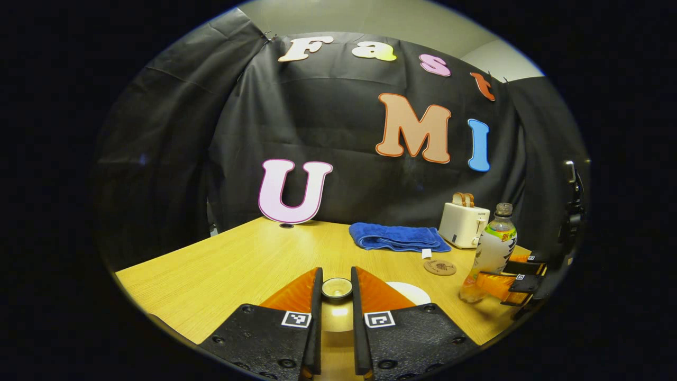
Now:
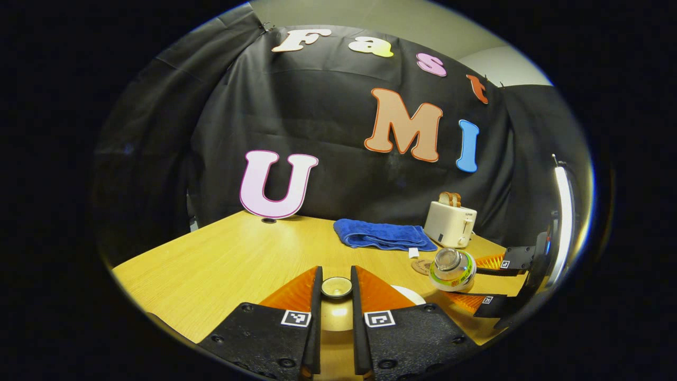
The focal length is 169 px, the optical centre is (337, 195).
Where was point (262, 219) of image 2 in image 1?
[280, 224]
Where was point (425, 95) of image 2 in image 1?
[431, 97]
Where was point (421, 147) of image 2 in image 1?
[431, 149]
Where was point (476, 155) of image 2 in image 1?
[488, 153]
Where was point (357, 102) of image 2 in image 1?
[366, 108]
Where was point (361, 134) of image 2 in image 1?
[372, 139]
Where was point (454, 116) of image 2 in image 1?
[462, 116]
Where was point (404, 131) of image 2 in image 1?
[414, 134]
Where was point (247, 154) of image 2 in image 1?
[264, 163]
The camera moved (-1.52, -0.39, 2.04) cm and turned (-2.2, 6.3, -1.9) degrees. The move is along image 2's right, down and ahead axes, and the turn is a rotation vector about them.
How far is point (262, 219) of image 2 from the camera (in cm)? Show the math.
Same point in image 1: (280, 224)
Lens distortion: small
With the camera's turn undone = (280, 224) rotated by (2.2, -6.3, 1.9) degrees = (258, 216)
Disparity in x = 258 - 262 = -4 px, too small to triangulate
Estimated depth ≈ 59.5 cm
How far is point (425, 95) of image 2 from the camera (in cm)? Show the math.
Same point in image 1: (431, 97)
Lens distortion: too large to triangulate
Estimated depth ≈ 59.2 cm
